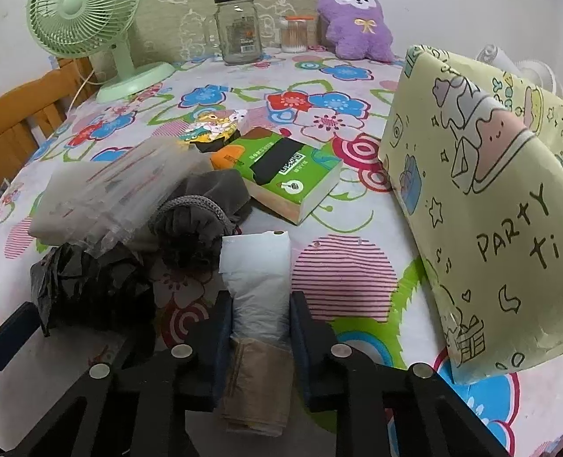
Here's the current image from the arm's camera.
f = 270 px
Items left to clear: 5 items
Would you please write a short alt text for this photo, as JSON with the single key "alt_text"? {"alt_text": "Black gripper fingers around a small packet on a table with a floral cloth, with crumpled bags and a small box nearby."}
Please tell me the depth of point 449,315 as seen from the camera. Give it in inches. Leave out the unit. 4.0
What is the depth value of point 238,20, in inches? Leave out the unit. 14.1
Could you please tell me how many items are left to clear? There are 5 items left to clear.
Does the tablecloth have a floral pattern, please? Yes, the tablecloth is printed with colourful flowers.
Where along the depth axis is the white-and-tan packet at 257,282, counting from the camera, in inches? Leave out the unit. 4.4
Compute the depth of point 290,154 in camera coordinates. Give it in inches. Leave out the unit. 6.7
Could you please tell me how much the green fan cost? The photo can't show its price.
